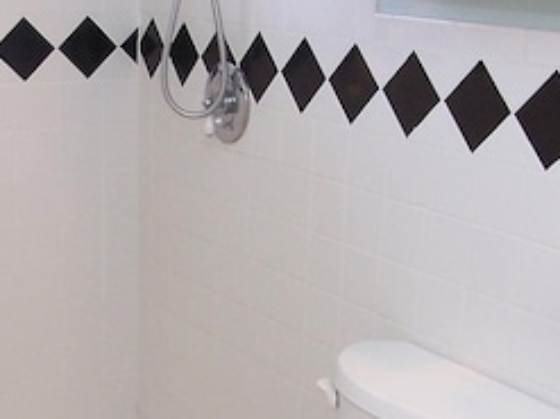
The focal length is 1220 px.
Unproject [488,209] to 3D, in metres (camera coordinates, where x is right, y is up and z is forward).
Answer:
(0.32, 0.00, 1.89)

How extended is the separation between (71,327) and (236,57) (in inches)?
32.7

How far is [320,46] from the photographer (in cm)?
222

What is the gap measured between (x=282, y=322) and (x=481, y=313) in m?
0.59

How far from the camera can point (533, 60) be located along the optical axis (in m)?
1.78

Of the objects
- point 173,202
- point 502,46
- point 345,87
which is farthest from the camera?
point 173,202

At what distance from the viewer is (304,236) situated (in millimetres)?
2317

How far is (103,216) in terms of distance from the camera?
2875mm

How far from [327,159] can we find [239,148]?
0.30 metres

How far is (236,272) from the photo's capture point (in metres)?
2.54

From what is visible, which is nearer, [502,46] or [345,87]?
[502,46]

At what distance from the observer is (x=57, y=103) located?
2763 millimetres

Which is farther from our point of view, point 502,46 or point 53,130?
point 53,130

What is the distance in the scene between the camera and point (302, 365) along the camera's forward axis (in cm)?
236

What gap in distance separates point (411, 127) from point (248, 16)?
53 centimetres

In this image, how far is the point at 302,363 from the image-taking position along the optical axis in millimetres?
2363

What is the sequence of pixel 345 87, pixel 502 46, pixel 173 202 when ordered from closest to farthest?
pixel 502 46 → pixel 345 87 → pixel 173 202

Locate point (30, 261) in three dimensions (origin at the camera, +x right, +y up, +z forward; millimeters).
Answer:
(-577, -120, 2806)

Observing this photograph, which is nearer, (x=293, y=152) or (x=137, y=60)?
(x=293, y=152)

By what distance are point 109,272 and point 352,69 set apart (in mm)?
1014

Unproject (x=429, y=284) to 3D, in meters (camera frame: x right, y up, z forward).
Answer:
(0.25, -0.12, 2.02)

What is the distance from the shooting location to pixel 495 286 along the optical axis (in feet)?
6.20

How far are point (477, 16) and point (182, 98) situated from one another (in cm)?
95
